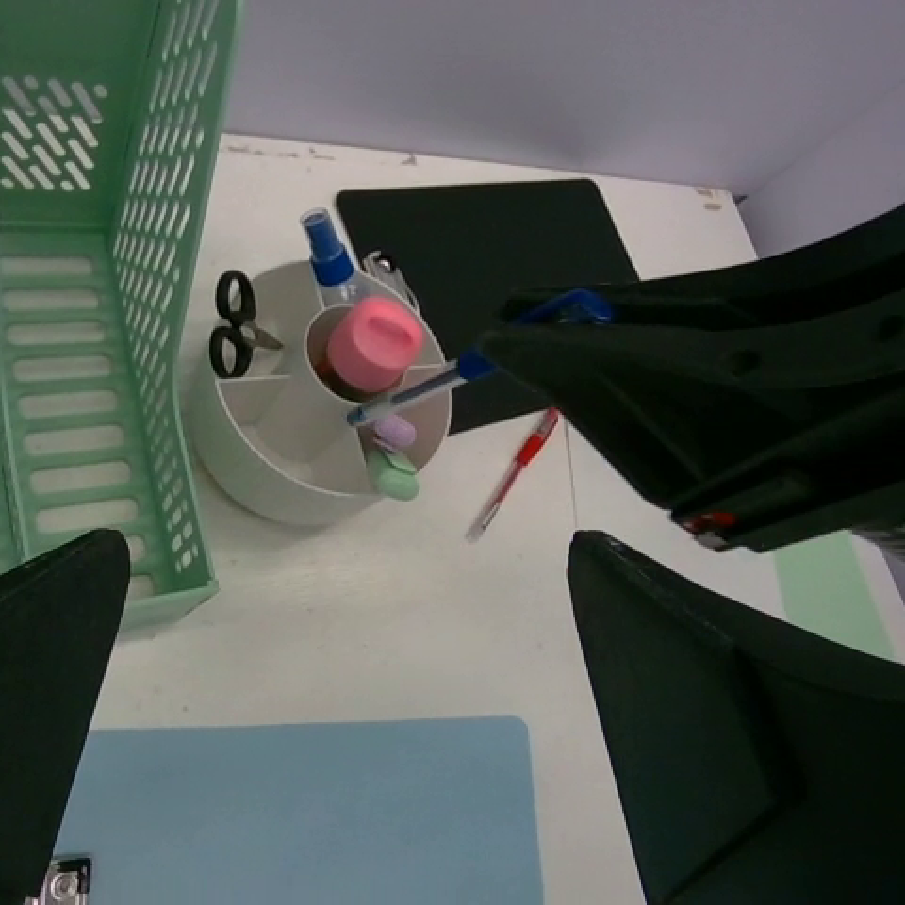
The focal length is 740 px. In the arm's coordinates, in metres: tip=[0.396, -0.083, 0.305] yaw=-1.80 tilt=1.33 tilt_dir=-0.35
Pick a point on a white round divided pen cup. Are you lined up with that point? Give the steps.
White round divided pen cup: pixel (291, 428)
Where the gripper would land, going straight down: (124, 696)
Offset right in the picture ~ 0.063 m
Offset up in the picture ~ 0.142 m
Picture right, in the arm's axes = (cos(yaw), sin(yaw)) = (cos(-1.80), sin(-1.80)) = (-0.227, -0.974)
Picture up, in the arm's axes = (-sin(yaw), cos(yaw)) = (0.974, -0.227)
Move = offset right * picture right + offset up * picture up = 0.063 * (-0.227, -0.974) + 0.142 * (0.974, -0.227) = (0.124, -0.094) m
New position = tip + move = (0.396, -0.083) + (0.124, -0.094) = (0.520, -0.177) m
Length of the move = sqrt(0.124**2 + (-0.094)**2) = 0.156 m
Lined up (within 0.02 m)? 0.156 >= 0.02, so no
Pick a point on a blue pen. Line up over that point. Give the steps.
Blue pen: pixel (581, 306)
Where the gripper would land, going straight down: (124, 696)
Offset right in the picture ~ 0.076 m
Offset up in the picture ~ 0.083 m
Picture right, in the arm's axes = (cos(yaw), sin(yaw)) = (cos(-1.80), sin(-1.80)) = (-0.227, -0.974)
Picture up, in the arm's axes = (-sin(yaw), cos(yaw)) = (0.974, -0.227)
Move = offset right * picture right + offset up * picture up = 0.076 * (-0.227, -0.974) + 0.083 * (0.974, -0.227) = (0.064, -0.093) m
New position = tip + move = (0.396, -0.083) + (0.064, -0.093) = (0.460, -0.176) m
Length of the move = sqrt(0.064**2 + (-0.093)**2) = 0.113 m
Lined up to begin with (within 0.02 m)? 0.113 >= 0.02, so no
